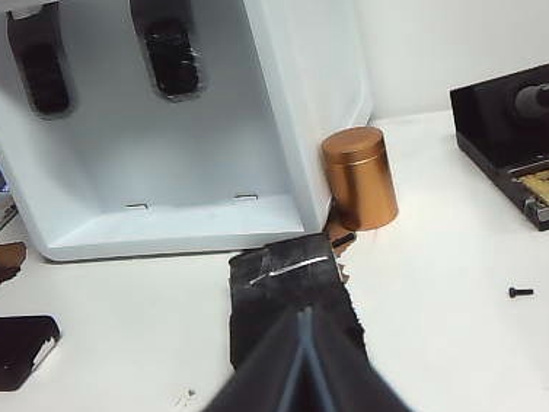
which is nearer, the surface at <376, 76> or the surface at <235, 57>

surface at <235, 57>

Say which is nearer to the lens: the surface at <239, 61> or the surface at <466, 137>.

surface at <239, 61>

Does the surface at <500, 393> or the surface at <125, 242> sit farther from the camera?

surface at <125, 242>

